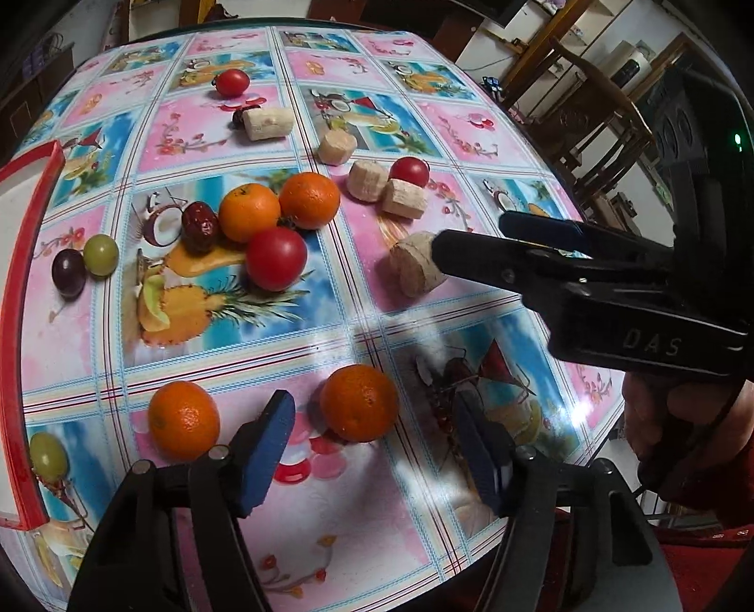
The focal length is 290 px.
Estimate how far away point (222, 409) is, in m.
0.122
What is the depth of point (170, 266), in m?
0.134
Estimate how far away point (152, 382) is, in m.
0.113
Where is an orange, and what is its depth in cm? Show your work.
Pixel: (357, 398)
Opposite edges: (319, 403), (398, 403)
Span in pixels = 398 - 319 = 79 px
Actual span ≈ 3.5 cm
Depth = focal length * actual span / span in pixels = 290 * 3.5 / 79 = 12.8 cm
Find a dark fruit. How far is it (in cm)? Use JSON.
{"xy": [200, 224], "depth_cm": 13.1}
